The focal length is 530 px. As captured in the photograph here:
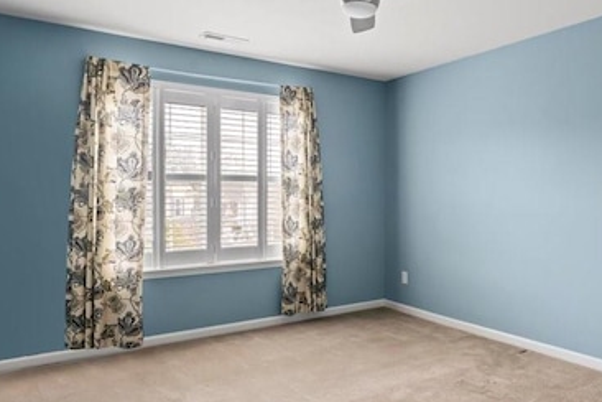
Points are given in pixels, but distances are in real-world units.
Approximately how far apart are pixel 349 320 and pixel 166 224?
6.39ft

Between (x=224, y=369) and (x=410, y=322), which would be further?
(x=410, y=322)

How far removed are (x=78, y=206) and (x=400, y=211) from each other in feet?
9.87

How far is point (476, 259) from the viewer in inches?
180

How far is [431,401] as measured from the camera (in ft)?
10.2

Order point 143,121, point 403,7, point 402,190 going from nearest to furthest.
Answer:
point 403,7 → point 143,121 → point 402,190

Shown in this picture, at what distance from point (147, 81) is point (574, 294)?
374 centimetres

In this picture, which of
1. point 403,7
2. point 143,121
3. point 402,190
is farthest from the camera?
point 402,190

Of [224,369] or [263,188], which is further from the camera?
[263,188]

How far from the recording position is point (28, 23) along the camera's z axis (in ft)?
13.7

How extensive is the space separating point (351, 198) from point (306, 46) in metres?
1.69

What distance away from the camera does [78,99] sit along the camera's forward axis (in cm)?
434

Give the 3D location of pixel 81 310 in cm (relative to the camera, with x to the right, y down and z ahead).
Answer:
(-162, 83, 424)

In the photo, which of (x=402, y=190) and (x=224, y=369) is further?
(x=402, y=190)

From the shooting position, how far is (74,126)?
4326mm

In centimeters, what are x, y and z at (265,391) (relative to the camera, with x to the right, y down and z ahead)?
(-22, 123, 345)

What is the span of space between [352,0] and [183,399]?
2544 millimetres

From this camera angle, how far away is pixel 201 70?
4781mm

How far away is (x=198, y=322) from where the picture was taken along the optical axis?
4769 mm

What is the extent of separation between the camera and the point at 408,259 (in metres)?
5.42

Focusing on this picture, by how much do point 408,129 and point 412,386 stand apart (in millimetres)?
2890

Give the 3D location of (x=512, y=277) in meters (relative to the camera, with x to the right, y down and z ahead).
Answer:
(1.79, 0.65, 4.22)

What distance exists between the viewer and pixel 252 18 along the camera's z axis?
393cm
